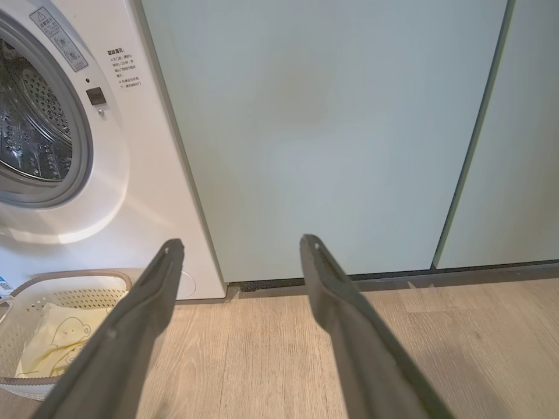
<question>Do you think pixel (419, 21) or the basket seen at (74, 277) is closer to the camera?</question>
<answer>pixel (419, 21)</answer>
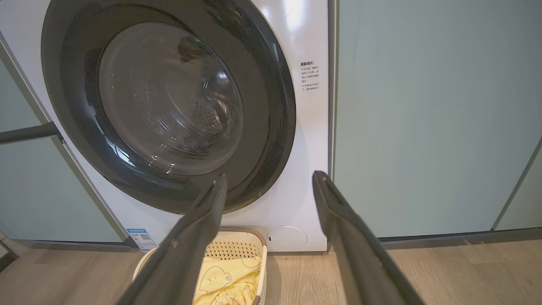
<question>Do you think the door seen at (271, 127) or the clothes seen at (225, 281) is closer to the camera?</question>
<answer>door</answer>
